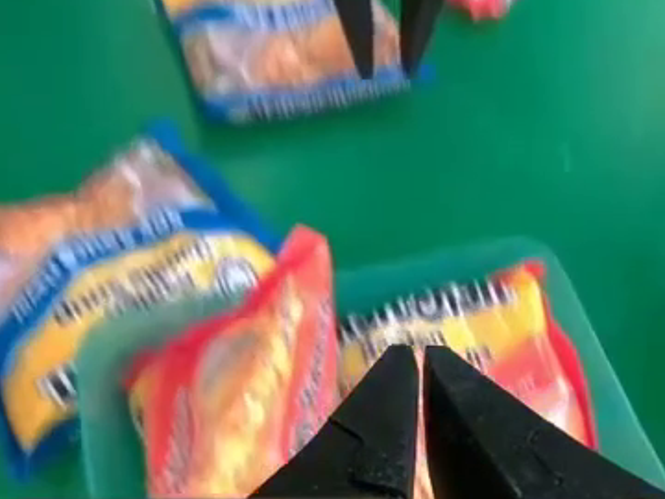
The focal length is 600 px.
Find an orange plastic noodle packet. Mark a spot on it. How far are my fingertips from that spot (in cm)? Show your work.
Where the fingertips would meet: pixel (430, 375), depth ≈ 10.9 cm
Orange plastic noodle packet: pixel (242, 398), depth ≈ 18.3 cm
Ahead = object depth - fingertip depth = 18.3 - 10.9 = 7.4 cm
Right of the fingertips ≈ -5.0 cm
Down from the fingertips ≈ 2.0 cm
Total distance = sqrt(ahead^2 + right^2 + down^2) = sqrt(7.4^2 + (-5.0)^2 + 2.0^2) = 9.2 cm
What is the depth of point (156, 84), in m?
0.357
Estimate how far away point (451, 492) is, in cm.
8.3
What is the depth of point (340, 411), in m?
0.078
